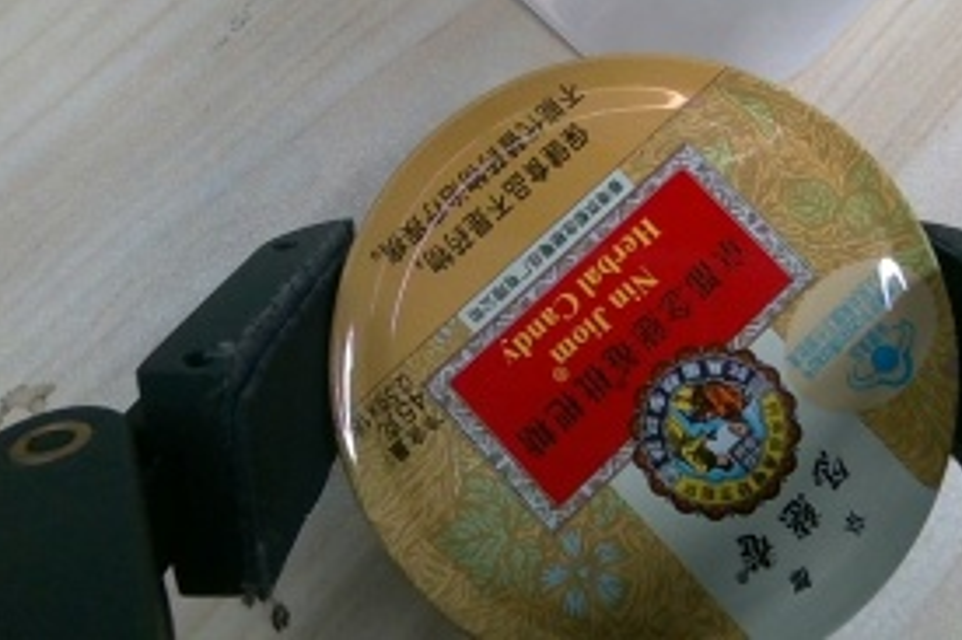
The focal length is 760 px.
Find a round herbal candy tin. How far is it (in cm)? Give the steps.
Pixel: (641, 375)
Opposite edges: (337, 346), (953, 346)
Span in pixels = 953 - 337 = 616 px
Physical span ≈ 6.5 cm
Distance from the camera = focal length · physical span / span in pixels = 760 · 6.5 / 616 = 8.0 cm
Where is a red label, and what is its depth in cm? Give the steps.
Pixel: (669, 288)
Opposite edges: (504, 444), (739, 224)
Span in pixels = √((739 - 504)² + (444 - 224)²) = 322 px
Physical span ≈ 3.3 cm
Distance from the camera = focal length · physical span / span in pixels = 760 · 3.3 / 322 = 7.8 cm
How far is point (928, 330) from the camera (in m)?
0.08
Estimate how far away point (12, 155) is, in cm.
12.1
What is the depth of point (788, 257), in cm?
8.0
